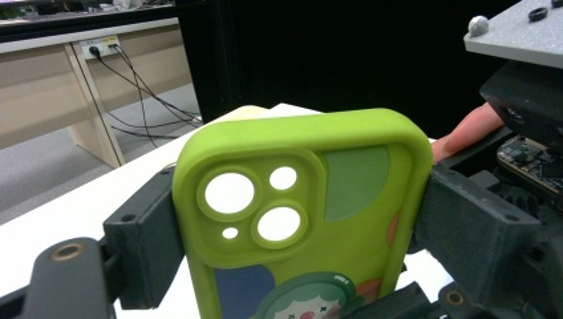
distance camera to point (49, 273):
5 cm
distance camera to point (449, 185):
8 cm
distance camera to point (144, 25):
142 cm
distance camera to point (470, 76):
83 cm
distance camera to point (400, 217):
9 cm
